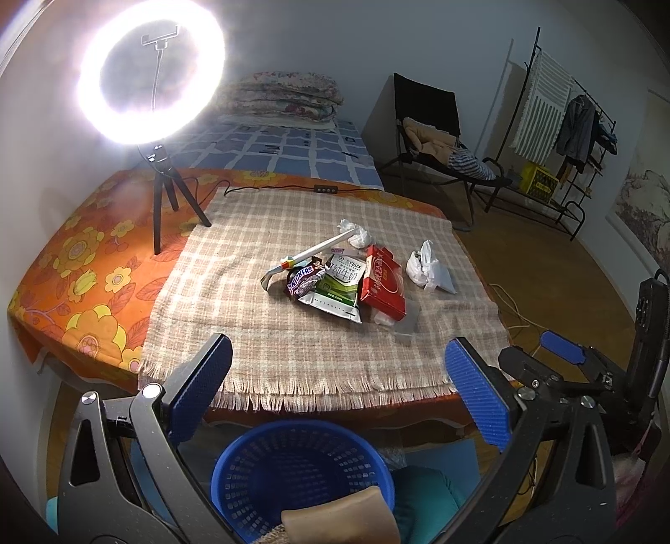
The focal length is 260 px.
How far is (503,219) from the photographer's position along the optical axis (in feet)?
5.56

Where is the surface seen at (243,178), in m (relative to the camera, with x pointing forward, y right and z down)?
(0.692, -0.270, -0.255)

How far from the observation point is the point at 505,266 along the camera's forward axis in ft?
3.98

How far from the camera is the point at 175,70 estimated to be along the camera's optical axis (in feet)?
0.88

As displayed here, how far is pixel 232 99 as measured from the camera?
1.11 meters

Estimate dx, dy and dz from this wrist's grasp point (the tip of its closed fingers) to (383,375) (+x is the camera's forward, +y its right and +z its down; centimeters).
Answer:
(21.4, 6.9, 12.4)

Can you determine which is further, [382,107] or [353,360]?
[382,107]

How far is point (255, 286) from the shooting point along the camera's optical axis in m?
0.41

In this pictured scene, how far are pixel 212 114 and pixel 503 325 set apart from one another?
5.237ft

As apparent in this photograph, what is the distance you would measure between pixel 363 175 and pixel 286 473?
3.095 feet

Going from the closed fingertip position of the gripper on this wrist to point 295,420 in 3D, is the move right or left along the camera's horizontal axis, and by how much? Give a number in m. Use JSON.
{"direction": "left", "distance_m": 0.057}

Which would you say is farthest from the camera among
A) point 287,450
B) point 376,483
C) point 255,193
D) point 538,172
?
point 538,172

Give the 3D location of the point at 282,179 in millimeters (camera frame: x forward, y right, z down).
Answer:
(716, -157, -250)

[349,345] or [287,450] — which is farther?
[287,450]

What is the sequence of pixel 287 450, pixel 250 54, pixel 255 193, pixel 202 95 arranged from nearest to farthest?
pixel 202 95 < pixel 287 450 < pixel 255 193 < pixel 250 54

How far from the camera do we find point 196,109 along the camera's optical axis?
0.33 meters

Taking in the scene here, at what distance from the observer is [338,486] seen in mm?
395

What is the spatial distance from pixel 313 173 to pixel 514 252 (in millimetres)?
1335

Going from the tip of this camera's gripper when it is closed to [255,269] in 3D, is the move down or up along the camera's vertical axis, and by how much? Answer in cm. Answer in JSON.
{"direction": "up", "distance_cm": 2.8}

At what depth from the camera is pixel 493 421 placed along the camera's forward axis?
0.218 ft

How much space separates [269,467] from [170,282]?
0.43 metres

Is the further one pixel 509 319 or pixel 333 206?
pixel 509 319

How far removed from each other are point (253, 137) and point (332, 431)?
1.18m

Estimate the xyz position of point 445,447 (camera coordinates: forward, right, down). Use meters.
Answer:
(0.507, 0.287, 0.479)

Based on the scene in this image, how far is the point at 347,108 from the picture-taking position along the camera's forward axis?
165.4 centimetres

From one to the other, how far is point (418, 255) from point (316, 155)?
682 mm

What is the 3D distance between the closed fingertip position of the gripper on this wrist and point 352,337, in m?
0.26
